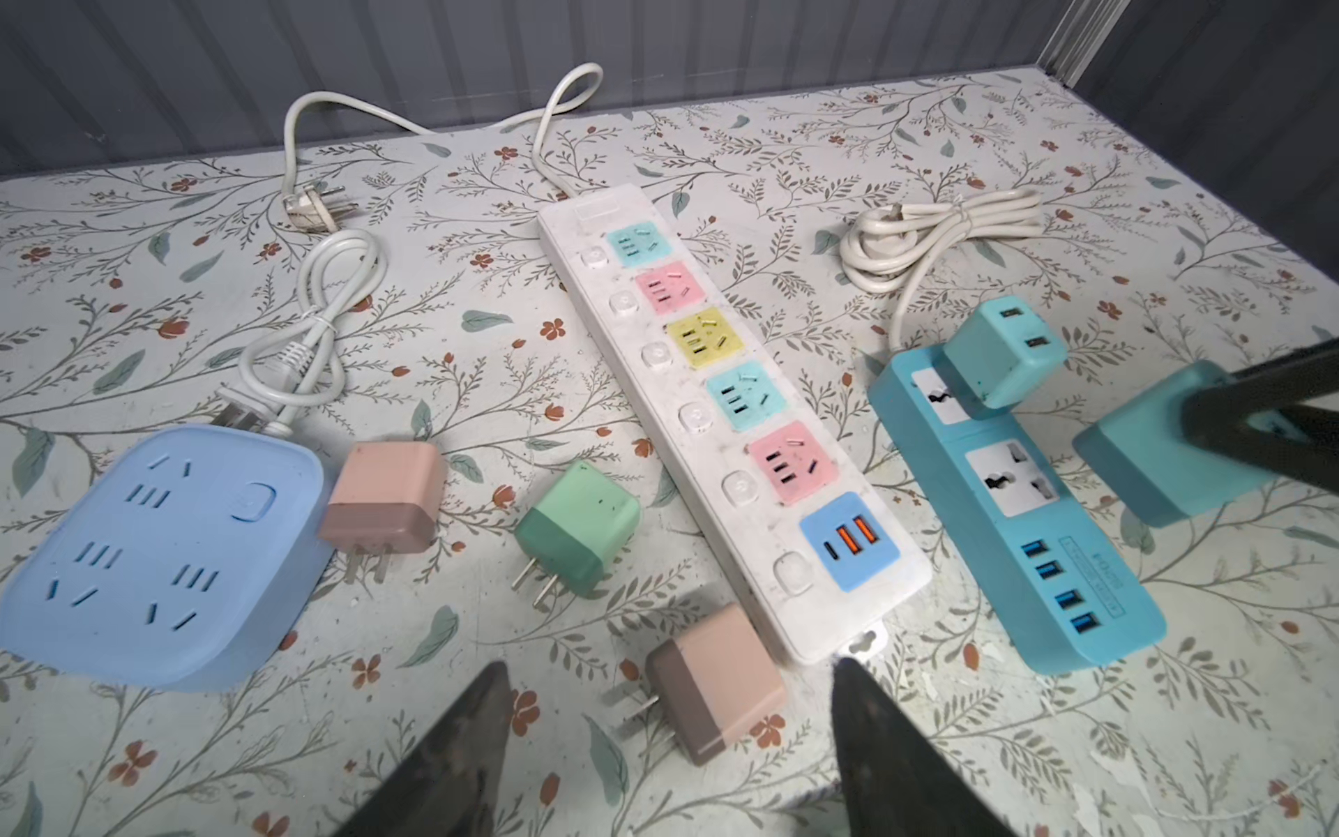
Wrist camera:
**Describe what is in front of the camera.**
Several power strips and small plug-in chargers are spread out on a white surface with a floral and leaf pattern, with dark ribbed walls behind. The strips are white, light blue and teal, and the chargers are pink, green and teal. Dark gripper fingers show at the bottom, and another dark gripper on the right is holding a teal block.

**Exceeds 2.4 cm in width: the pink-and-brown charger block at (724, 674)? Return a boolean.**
true

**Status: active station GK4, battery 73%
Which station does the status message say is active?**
The active station is GK4.

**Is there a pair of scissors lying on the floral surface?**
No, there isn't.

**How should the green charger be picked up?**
Grip it by the sides of its body and keep clear of the metal prongs so they don't get bent.

